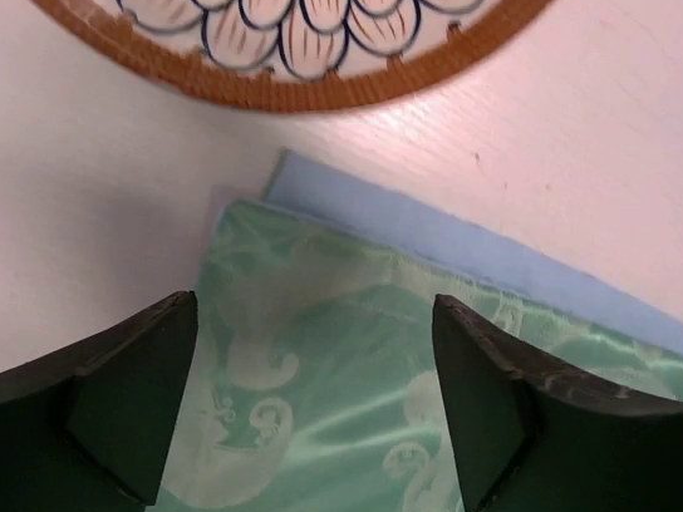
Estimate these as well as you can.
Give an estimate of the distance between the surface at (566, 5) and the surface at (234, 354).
About 19.5 cm
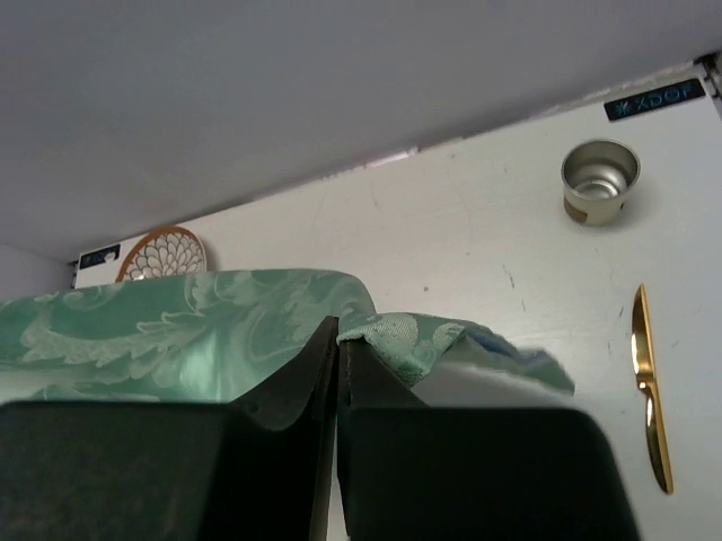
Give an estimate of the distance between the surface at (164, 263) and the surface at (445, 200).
About 51.4 cm
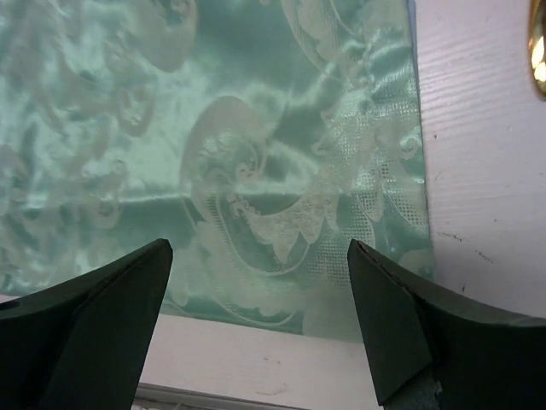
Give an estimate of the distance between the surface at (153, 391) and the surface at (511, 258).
About 36.4 cm
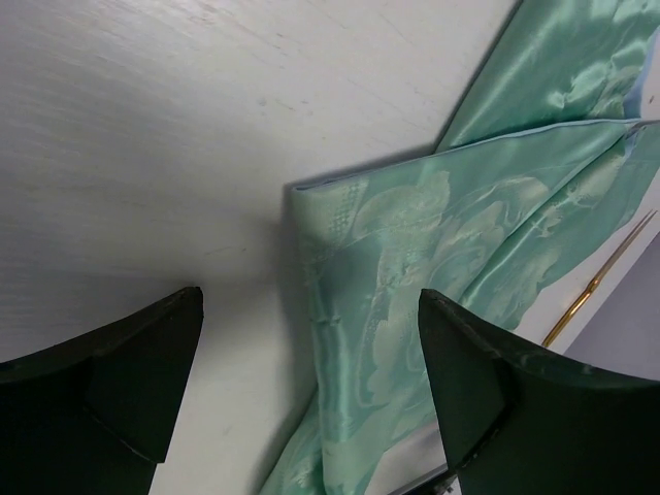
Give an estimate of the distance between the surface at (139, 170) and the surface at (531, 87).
About 17.4 cm
